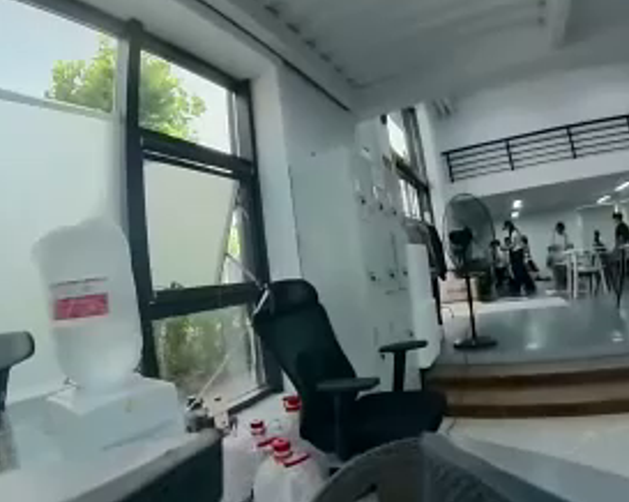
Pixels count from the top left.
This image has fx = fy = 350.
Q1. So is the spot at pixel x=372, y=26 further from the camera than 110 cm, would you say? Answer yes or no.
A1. yes

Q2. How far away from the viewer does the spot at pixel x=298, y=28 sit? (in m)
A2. 2.305 m

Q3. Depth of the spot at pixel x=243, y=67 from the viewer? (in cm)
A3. 223.3 cm

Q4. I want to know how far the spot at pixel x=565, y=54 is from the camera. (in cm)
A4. 224.8 cm

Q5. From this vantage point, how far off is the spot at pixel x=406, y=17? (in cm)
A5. 224.8 cm

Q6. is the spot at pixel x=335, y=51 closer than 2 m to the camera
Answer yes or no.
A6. no

